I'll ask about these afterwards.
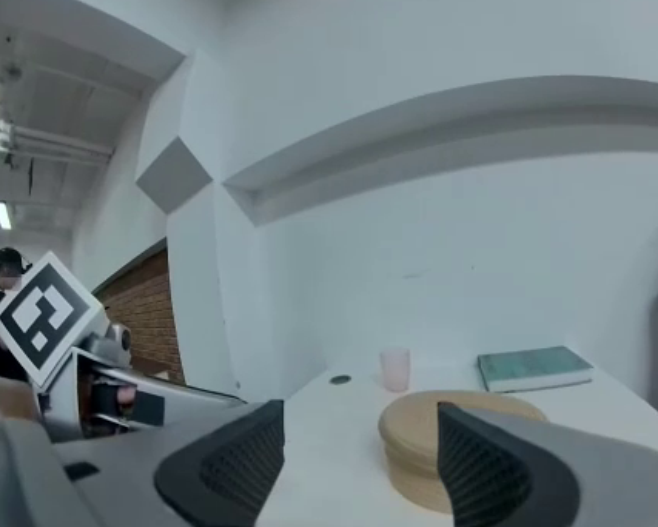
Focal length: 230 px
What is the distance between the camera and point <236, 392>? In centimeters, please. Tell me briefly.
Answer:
The depth is 72.8 cm.
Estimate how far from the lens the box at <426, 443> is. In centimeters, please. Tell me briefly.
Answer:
The camera is 19.4 cm from the box at <426, 443>.
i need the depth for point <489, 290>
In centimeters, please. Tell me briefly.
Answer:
Around 54.8 cm.
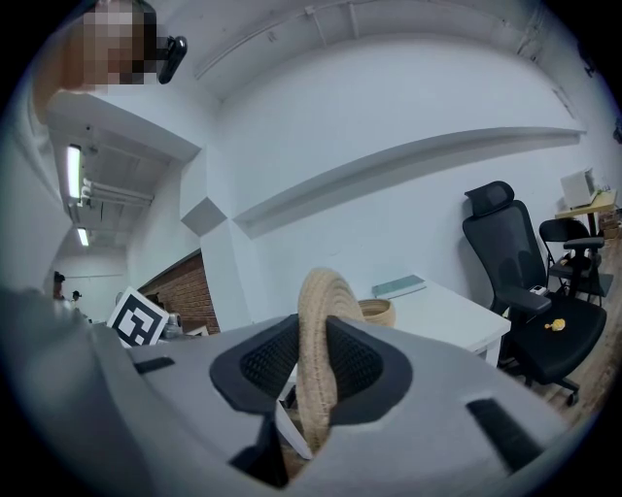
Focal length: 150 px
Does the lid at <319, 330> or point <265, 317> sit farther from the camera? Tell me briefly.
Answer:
The more distant is point <265, 317>.
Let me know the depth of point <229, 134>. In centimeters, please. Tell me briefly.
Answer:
104.2 cm.
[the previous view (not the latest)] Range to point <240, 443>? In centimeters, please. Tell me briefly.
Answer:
The camera is 5.9 cm from point <240, 443>.
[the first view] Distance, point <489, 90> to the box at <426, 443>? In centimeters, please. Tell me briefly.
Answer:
Around 76.9 cm, point to point.
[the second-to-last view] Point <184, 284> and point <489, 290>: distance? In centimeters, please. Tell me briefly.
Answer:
It's about 111.0 cm.
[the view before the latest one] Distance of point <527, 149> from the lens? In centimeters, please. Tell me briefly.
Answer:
About 50.5 cm.
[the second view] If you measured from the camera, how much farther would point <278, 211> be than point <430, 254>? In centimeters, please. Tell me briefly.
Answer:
31.5 cm farther.
